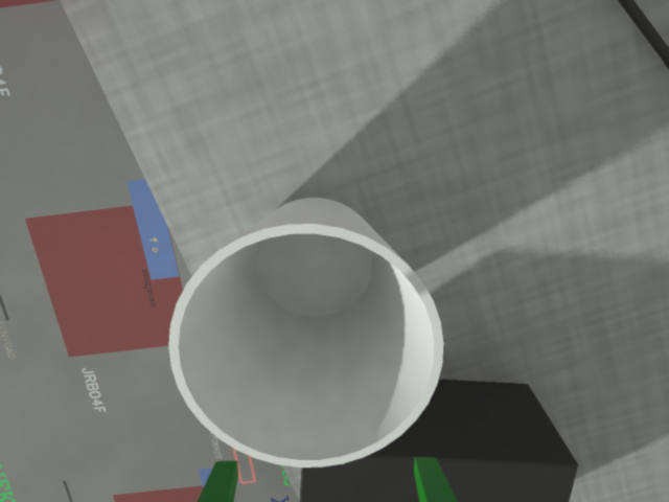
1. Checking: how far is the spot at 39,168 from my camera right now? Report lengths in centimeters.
24 cm
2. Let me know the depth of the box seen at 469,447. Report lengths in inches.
9 in
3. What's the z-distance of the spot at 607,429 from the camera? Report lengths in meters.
0.29 m
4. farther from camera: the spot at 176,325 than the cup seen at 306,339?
no
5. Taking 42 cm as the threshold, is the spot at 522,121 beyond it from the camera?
no
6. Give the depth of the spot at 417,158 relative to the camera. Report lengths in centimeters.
24 cm
